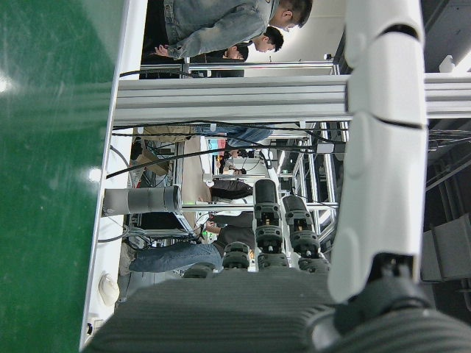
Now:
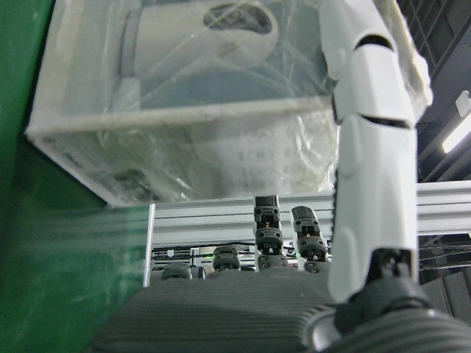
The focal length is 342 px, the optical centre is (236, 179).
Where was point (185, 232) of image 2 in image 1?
[153, 111]
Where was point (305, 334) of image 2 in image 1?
moved
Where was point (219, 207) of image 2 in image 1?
[184, 90]
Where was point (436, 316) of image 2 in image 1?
on the gripper
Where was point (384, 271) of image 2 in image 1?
on the gripper
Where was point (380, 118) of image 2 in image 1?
moved
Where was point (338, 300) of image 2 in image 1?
on the gripper
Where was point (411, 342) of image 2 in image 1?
on the gripper
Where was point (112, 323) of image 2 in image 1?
on the gripper
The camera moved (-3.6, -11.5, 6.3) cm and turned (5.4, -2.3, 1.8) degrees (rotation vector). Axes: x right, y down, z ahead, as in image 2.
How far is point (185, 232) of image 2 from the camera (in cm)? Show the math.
Same point in image 1: (153, 111)
Lens distortion: small
Without the rotation = (153, 111) rotated by (-5.4, 2.3, -1.8) degrees = (167, 147)
Shift in y = 147 - 232 = -85 px
Pixels from centre = 147 - 179 = -32 px
Depth = (focal length * move down - pixels from centre * move ahead) / shift = (342 * (-11.5) - (-32) * 6.3) / (-85) = (-3933 - (-201.6)) / (-85) = -3731.4 / (-85) = 43.9 cm
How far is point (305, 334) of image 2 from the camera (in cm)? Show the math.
Same point in image 1: it moved, so can't triangulate
Depth: about 7.8 cm
